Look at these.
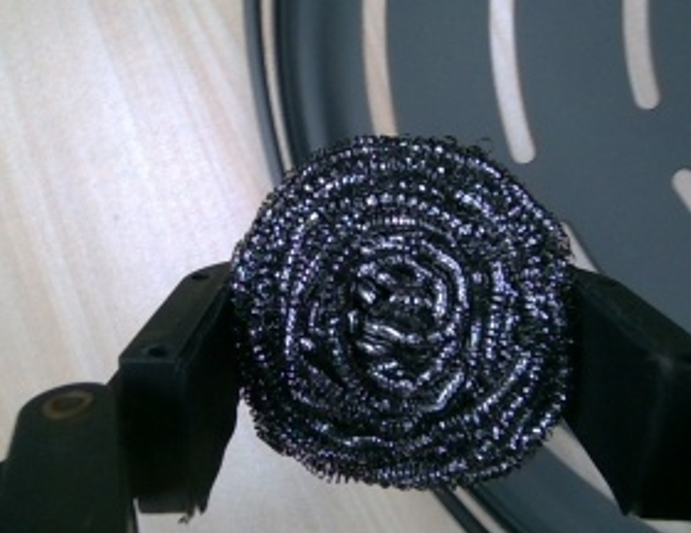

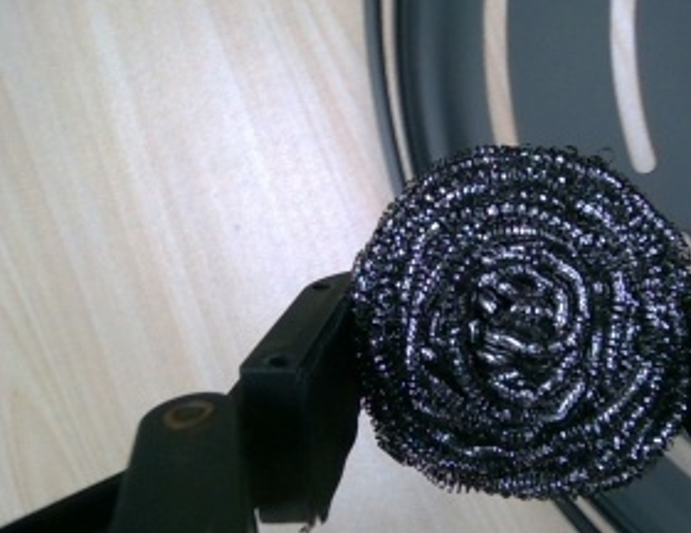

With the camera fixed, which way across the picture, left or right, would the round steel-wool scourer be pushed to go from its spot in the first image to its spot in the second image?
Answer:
Right.
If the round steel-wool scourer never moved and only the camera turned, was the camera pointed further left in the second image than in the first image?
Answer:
Yes.
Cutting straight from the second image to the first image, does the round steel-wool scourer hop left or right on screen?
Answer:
Left.
